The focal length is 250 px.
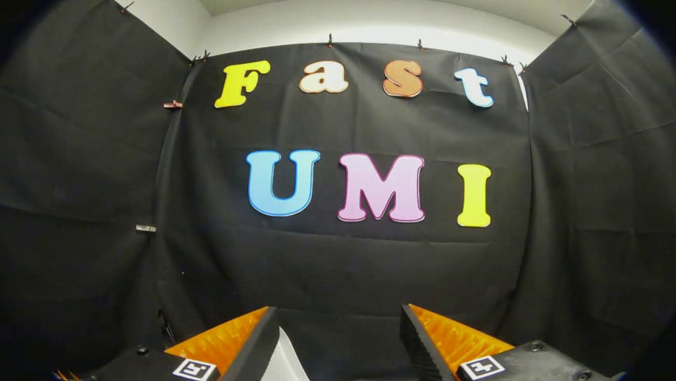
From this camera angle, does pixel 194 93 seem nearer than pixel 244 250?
No

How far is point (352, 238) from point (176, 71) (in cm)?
159.2

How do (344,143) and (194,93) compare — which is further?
(194,93)

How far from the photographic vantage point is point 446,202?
103.5 cm

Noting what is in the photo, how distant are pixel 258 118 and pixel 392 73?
0.792 metres

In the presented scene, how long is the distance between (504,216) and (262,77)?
1541mm

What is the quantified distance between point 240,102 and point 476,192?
4.298 feet

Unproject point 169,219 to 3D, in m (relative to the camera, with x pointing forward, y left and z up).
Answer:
(1.037, 0.814, -0.149)

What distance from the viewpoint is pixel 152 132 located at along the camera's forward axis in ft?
3.455

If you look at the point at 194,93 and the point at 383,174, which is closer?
the point at 383,174

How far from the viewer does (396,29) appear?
1.422 meters

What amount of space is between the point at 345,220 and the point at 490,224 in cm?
66.1

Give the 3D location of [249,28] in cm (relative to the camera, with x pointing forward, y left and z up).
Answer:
(151.2, 69.3, 145.3)

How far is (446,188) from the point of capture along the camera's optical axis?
3.462 ft

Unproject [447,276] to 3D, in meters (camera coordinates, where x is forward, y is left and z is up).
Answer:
(0.940, -0.458, -0.406)

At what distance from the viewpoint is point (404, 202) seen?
3.410 ft

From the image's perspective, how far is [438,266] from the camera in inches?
37.47

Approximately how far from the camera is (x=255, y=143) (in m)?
1.154

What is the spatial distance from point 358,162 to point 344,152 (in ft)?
0.282

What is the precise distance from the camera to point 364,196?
1.051 m

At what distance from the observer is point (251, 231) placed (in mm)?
1012
